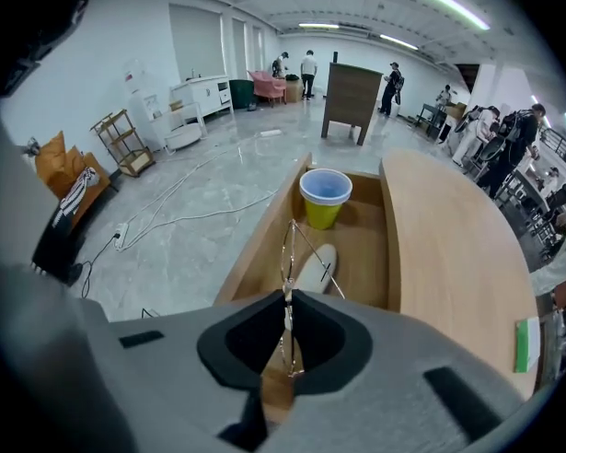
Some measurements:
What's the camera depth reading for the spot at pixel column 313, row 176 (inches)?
8.0 inches
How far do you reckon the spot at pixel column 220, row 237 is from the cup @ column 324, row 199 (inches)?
22.9 inches
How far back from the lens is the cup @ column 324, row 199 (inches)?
6.4 inches
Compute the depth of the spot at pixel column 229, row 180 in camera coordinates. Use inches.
34.3 inches
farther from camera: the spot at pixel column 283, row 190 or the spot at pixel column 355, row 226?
the spot at pixel column 355, row 226
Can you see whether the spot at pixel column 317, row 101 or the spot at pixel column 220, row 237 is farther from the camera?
the spot at pixel column 317, row 101
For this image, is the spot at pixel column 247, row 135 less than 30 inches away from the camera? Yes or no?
no
